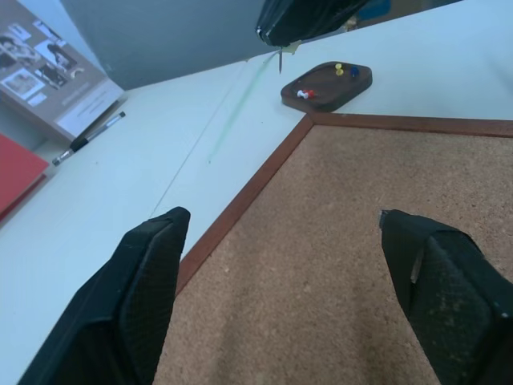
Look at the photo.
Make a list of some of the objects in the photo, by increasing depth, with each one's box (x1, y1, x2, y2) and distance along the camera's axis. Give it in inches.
1. cork board: [155, 114, 513, 385], 7.5 in
2. dark brown wooden tray: [281, 62, 373, 113], 13.8 in
3. black pen: [52, 111, 126, 166], 23.7 in
4. grey photo book: [0, 0, 123, 144], 24.9 in

